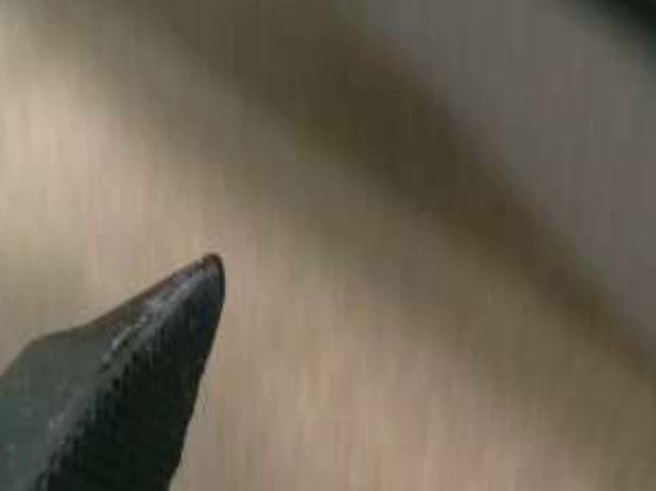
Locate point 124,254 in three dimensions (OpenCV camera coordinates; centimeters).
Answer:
(-14.6, 0.6, 57.3)

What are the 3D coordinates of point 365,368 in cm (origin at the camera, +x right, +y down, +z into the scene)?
(2.8, 6.4, 49.9)

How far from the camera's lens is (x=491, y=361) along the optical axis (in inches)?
18.84

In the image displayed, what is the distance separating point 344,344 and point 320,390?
0.098ft

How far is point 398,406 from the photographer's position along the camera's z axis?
0.483m

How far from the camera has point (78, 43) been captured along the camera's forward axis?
67.2 centimetres

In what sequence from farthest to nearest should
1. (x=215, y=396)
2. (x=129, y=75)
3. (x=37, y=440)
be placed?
(x=129, y=75), (x=215, y=396), (x=37, y=440)

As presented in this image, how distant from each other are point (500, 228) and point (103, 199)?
30.7 centimetres

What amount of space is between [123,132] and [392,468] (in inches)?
12.18

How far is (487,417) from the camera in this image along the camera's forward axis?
46.5 cm

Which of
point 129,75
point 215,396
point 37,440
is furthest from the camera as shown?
point 129,75

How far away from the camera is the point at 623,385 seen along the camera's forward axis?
0.452 metres

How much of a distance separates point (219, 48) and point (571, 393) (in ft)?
1.202

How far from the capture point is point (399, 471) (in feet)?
1.523

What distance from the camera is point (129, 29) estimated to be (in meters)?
0.669

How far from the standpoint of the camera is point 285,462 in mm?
483

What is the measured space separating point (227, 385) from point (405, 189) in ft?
0.546

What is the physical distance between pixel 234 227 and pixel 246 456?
13.8cm

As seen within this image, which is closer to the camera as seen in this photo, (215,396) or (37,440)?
(37,440)

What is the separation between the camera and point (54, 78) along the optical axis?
661 millimetres

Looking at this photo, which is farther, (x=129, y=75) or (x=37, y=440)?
(x=129, y=75)

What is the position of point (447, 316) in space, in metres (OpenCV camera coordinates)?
(0.085, 0.038, 0.499)
